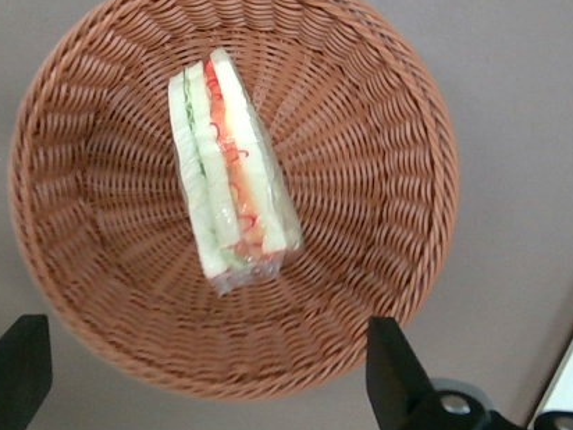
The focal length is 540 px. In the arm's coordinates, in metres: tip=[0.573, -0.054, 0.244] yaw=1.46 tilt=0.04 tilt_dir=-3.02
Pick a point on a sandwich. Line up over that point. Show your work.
Sandwich: at (228, 173)
Spot straight below the gripper: (230, 222)
Gap right in the picture ~ -0.001 m
Gap up in the picture ~ 0.022 m
Picture right, in the arm's axes = (cos(yaw), sin(yaw)) = (cos(1.46), sin(1.46)) = (0.111, 0.994)
Picture up, in the arm's axes = (-sin(yaw), cos(yaw)) = (-0.994, 0.111)
Move = gap right * picture right + gap up * picture up = -0.001 * (0.111, 0.994) + 0.022 * (-0.994, 0.111) = (-0.022, 0.001) m
New position = tip + move = (0.573, -0.054) + (-0.022, 0.001) = (0.551, -0.053) m
Distance to move = sqrt((-0.022)**2 + 0.001**2) = 0.022 m
Already lined up (within 0.02 m)? 0.022 >= 0.02, so no
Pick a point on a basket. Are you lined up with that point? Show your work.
Basket: at (82, 228)
Spot straight below the gripper: (230, 222)
Gap right in the picture ~ -0.113 m
Gap up in the picture ~ -0.033 m
Picture right, in the arm's axes = (cos(yaw), sin(yaw)) = (cos(1.46), sin(1.46)) = (0.111, 0.994)
Picture up, in the arm's axes = (-sin(yaw), cos(yaw)) = (-0.994, 0.111)
Move = gap right * picture right + gap up * picture up = -0.113 * (0.111, 0.994) + (-0.033) * (-0.994, 0.111) = (0.020, -0.116) m
New position = tip + move = (0.573, -0.054) + (0.020, -0.116) = (0.593, -0.170) m
Distance to move = sqrt(0.020**2 + (-0.116)**2) = 0.118 m
Lined up (within 0.02 m)? 0.118 >= 0.02, so no
